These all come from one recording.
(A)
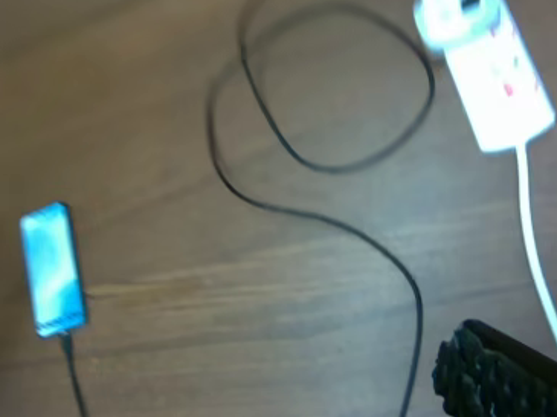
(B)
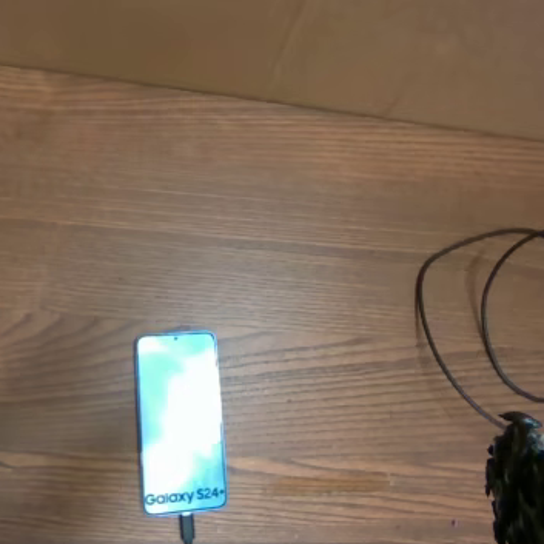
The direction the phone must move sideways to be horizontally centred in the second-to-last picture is right.
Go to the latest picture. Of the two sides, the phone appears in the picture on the left.
